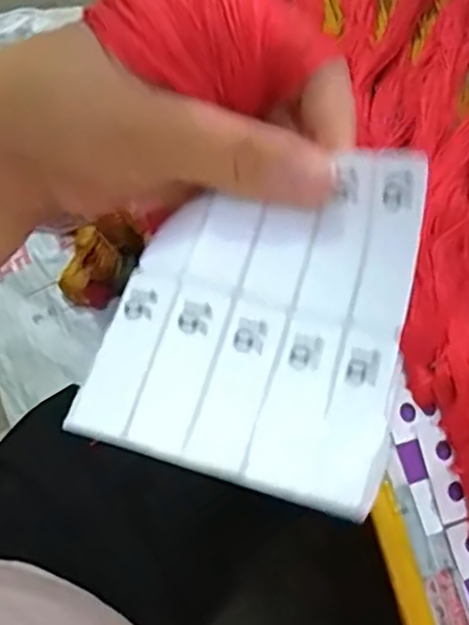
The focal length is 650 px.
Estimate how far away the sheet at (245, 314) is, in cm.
18.8
